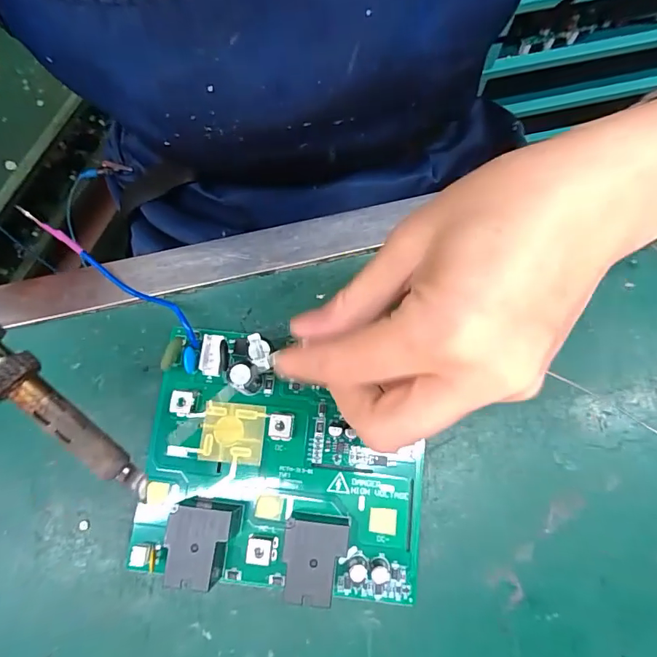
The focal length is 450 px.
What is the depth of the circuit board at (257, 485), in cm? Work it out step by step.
Edges: (145, 470), (422, 468)
True size ~ 12.5 cm
Apparent size = sqrt((422 - 145)**2 + (470 - 468)**2) = 277 px
Depth = focal length * true size / apparent size = 450 * 12.5 / 277 = 20.3 cm
